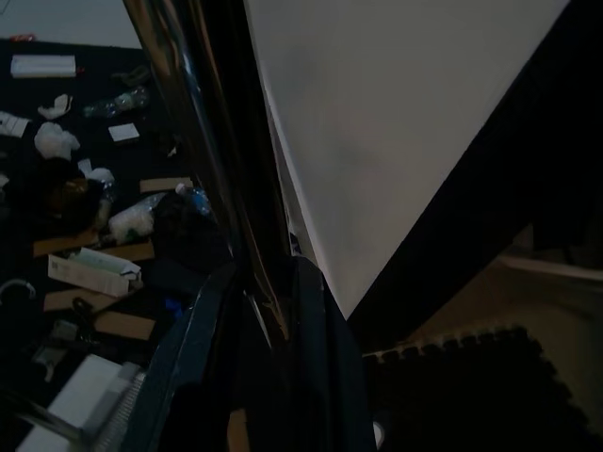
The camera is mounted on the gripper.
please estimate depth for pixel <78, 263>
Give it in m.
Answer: I'd say 0.771 m.
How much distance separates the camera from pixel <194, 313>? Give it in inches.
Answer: 3.3 in from the camera.
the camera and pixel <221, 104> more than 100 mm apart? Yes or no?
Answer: No.
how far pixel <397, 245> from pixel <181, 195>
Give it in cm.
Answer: About 57.8 cm apart.
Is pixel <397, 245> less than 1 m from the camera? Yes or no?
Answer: Yes.
